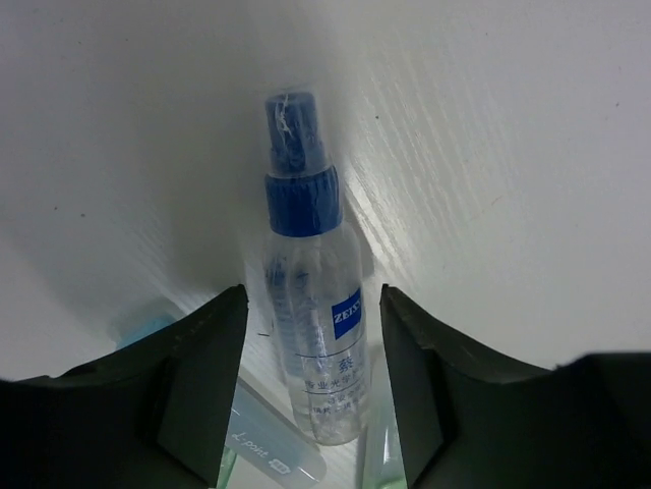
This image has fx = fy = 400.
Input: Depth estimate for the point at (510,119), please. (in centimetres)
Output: ~14.0 centimetres
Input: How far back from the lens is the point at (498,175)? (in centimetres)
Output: ~14.9 centimetres
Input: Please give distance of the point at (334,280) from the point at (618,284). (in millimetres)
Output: ~152 millimetres
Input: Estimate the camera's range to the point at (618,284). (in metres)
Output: ~0.189 metres
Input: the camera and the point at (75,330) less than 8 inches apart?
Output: yes
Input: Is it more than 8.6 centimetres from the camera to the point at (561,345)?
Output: yes
